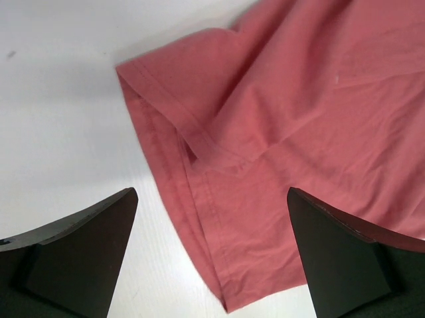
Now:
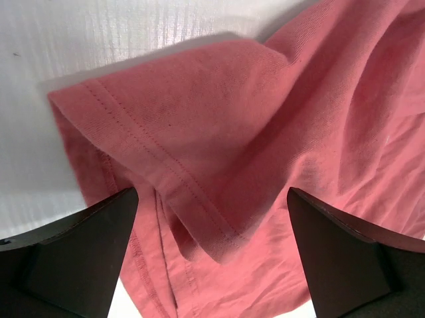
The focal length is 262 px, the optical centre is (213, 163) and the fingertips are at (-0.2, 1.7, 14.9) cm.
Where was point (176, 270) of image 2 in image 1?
[200, 200]
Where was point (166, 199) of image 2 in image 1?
[180, 132]
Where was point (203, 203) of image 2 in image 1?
[199, 130]
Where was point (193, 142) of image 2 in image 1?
[188, 90]
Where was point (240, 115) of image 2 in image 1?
[213, 70]
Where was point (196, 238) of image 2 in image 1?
[199, 157]
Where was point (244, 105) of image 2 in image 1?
[215, 64]
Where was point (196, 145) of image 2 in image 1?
[192, 93]
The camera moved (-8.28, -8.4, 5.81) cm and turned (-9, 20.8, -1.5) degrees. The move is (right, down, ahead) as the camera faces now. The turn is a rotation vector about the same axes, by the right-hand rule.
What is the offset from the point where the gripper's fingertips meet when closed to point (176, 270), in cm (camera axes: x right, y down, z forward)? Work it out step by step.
Same point in image 1: (200, 200)
Lens distortion: small
With the camera's turn undone = (200, 200) rotated by (9, -20.8, 1.5) degrees = (98, 158)
Parallax in y = 158 − 270 = -112 px
Pixels from centre = 158 − 163 = -5 px
Depth = (focal length × move down − pixels from centre × move ahead) ÷ parallax = (262 × (-8.4) − (-5) × 5.81) ÷ (-112) = (-2200.8 − (-29.05)) ÷ (-112) = -2171.75 ÷ (-112) = 19.4 cm
Right of the camera = (x − centre x) × depth ÷ focal length = (176 − 213) × 19.4 ÷ 262 = -2.7 cm
Down from the camera = (y − centre y) × depth ÷ focal length = (270 − 163) × 19.4 ÷ 262 = 7.9 cm
Offset = (right, down, depth) − fingertips = (-2.7, 7.9, 19.4) − (-0.2, 1.7, 14.9) = (-2.5, 6.2, 4.5) cm
Between the fingers? no
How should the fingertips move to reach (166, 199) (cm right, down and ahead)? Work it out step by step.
Same point in image 1: (180, 132)
Lens distortion: small
With the camera's turn undone = (180, 132) rotated by (9, -20.8, 1.5) degrees = (72, 80)
Parallax in y = 80 − 199 = -119 px
Pixels from centre = 80 − 163 = -83 px
Depth = (focal length × move down − pixels from centre × move ahead) ÷ parallax = (262 × (-8.4) − (-83) × 5.81) ÷ (-119) = (-2200.8 − (-482.23)) ÷ (-119) = -1718.57 ÷ (-119) = 14.4 cm
Right of the camera = (x − centre x) × depth ÷ focal length = (166 − 213) × 14.4 ÷ 262 = -2.6 cm
Down from the camera = (y − centre y) × depth ÷ focal length = (199 − 163) × 14.4 ÷ 262 = 2.0 cm
Offset = (right, down, depth) − fingertips = (-2.6, 2.0, 14.4) − (-0.2, 1.7, 14.9) = (-2.4, 0.3, -0.5) cm
Between the fingers? maybe
